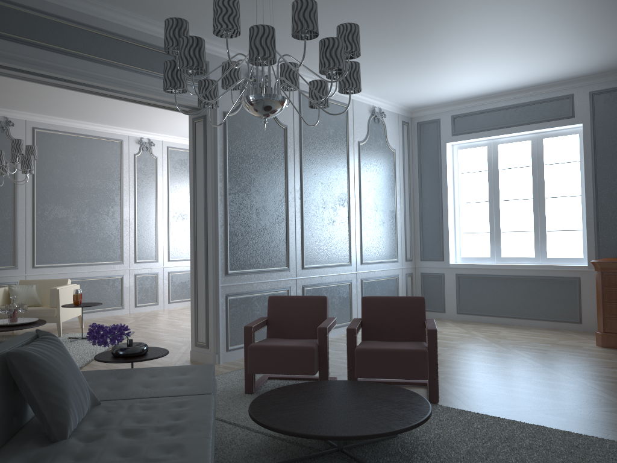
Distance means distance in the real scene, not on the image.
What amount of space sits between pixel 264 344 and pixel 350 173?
10.0 ft

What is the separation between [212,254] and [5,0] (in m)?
2.33

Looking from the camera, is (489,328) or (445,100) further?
(445,100)

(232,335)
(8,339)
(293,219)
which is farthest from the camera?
(8,339)

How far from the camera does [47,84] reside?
3790mm

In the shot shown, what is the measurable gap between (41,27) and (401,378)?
324 centimetres

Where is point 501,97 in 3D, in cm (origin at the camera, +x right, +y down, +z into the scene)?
(230, -149, 639)

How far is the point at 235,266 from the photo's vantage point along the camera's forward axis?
4.74m

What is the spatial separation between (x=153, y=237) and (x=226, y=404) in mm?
5349

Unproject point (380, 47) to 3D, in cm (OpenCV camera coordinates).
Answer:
(64, -156, 478)

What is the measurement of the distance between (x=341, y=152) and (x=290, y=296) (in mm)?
2473

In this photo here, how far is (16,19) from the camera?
11.2ft

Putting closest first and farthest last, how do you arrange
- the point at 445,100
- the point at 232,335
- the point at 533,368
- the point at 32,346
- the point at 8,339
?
the point at 32,346, the point at 533,368, the point at 232,335, the point at 8,339, the point at 445,100

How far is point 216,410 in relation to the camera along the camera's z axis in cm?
326

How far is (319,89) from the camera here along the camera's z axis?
2.97 m

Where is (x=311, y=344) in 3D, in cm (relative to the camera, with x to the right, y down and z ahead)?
(2, 79, 346)

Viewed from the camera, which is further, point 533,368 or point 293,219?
point 293,219

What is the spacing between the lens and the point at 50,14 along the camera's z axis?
3.57 meters

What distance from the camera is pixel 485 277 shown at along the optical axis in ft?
21.3

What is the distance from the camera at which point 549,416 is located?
10.1 ft

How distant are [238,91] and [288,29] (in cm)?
79

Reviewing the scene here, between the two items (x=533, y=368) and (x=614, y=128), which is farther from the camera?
(x=614, y=128)

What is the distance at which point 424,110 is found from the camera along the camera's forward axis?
7.03 m
